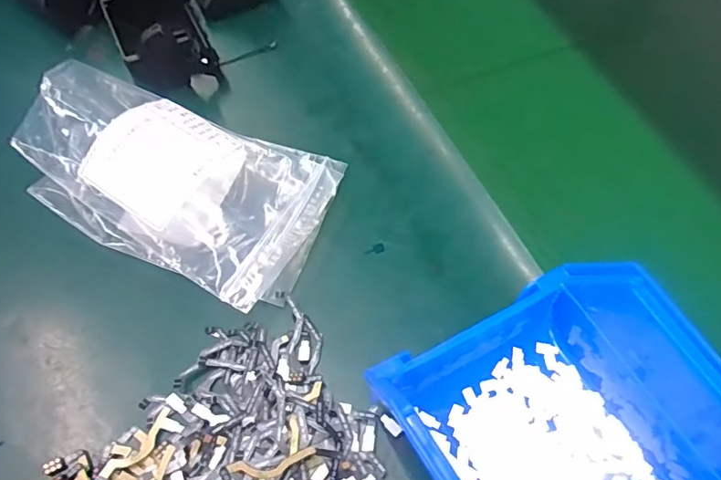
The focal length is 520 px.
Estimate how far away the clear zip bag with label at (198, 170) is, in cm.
27.0
